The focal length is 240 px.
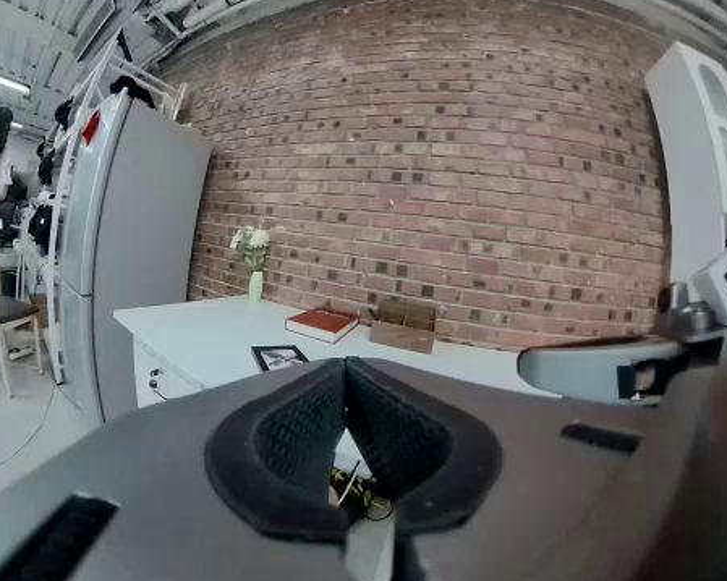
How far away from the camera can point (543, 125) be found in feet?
2.225

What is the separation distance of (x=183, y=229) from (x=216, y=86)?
978 mm

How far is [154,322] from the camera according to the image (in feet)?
1.701

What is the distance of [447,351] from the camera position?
777 mm

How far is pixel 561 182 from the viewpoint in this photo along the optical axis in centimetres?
69.6

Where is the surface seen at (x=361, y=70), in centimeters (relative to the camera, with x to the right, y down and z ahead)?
(1.0, -97.1, 81.6)

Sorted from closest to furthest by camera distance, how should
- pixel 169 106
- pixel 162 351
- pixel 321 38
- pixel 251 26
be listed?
pixel 162 351 → pixel 169 106 → pixel 321 38 → pixel 251 26

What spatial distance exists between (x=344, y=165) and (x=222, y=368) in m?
0.825

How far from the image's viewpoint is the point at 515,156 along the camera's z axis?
72.7 cm

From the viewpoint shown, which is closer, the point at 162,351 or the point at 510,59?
the point at 162,351

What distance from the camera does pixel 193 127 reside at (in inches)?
43.25

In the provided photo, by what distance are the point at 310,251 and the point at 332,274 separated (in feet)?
0.446

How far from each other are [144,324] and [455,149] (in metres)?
1.128

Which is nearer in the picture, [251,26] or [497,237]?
[497,237]

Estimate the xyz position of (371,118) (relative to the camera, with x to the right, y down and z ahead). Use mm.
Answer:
(43, -693, 839)

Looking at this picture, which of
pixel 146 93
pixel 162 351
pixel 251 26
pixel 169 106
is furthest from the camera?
pixel 251 26

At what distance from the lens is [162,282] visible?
37.25 inches

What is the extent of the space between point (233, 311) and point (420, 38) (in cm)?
139.7

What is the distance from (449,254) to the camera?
83.3 centimetres

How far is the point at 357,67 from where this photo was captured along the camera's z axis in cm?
81.9

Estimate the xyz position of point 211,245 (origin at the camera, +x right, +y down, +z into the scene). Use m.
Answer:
(-0.786, -0.213, 1.109)

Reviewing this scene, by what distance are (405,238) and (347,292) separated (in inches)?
11.81
